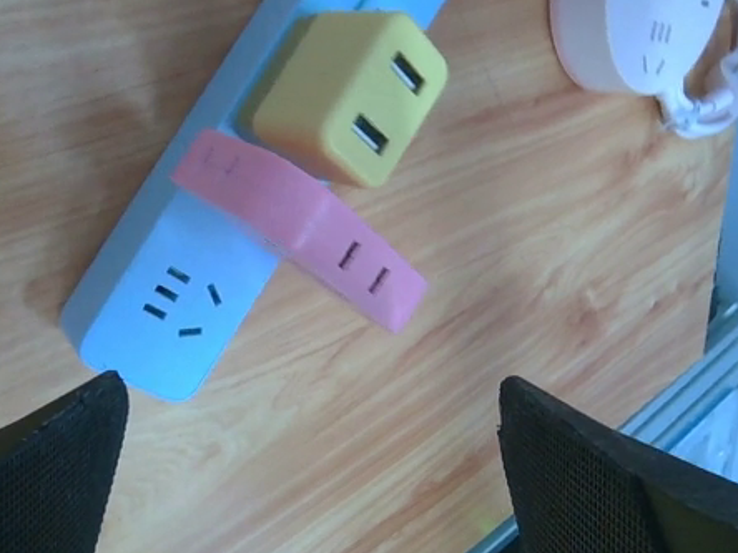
The surface at (29,239) — depth (millimetres)? Return JSON.

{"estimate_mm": 181}

Find the distance between the surface at (221,404) and the camera. [millimetres] Return JSON.

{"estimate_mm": 243}

For this image, is the camera closer to the surface at (502,196) or not, when compared with the surface at (160,324)? Return JSON.

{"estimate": false}

Camera distance of the surface at (622,15) (millimetres)? Return JSON.

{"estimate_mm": 284}

The surface at (195,434) and the surface at (587,494): which one is nearer to the camera? Return JSON.

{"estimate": "surface at (587,494)"}

What distance separates the surface at (221,404) from the surface at (160,324) (millimetres)? Return JSON.

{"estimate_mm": 67}

How distant is the surface at (502,196) from the surface at (29,239) (millimetres)? Return JSON.

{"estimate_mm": 212}

